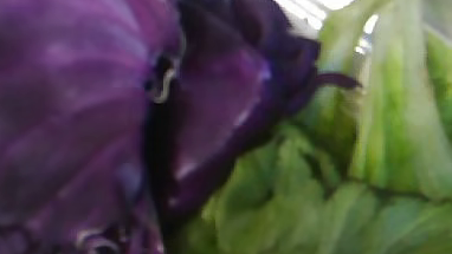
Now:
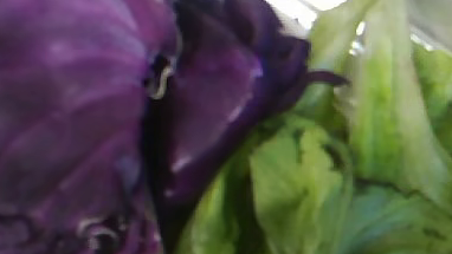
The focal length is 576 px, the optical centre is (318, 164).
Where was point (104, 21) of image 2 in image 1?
[104, 22]
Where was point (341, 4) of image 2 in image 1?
[351, 2]
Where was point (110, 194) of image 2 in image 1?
[111, 203]
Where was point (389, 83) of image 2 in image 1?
[401, 87]
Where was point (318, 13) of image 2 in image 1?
[328, 13]
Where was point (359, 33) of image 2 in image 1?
[368, 32]
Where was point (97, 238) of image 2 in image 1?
[97, 249]
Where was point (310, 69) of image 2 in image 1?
[320, 71]
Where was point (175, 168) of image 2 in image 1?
[179, 175]
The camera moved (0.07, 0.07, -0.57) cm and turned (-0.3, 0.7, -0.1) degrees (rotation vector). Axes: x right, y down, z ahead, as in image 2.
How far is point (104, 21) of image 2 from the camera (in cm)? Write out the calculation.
Match in image 1: (104, 22)
Lens distortion: small
Without the rotation = (104, 22) rotated by (0.3, -0.7, 0.1) degrees = (96, 18)
Shift in x = 96 − 104 = -8 px, too small to triangulate
Depth ≈ 10.2 cm
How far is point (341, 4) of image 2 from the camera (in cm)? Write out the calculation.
Match in image 1: (351, 2)
Lens distortion: small
Without the rotation = (351, 2) rotated by (0.3, -0.7, 0.1) degrees = (344, -1)
Shift in y = -1 − 4 = -5 px, too small to triangulate
Depth ≈ 12.3 cm
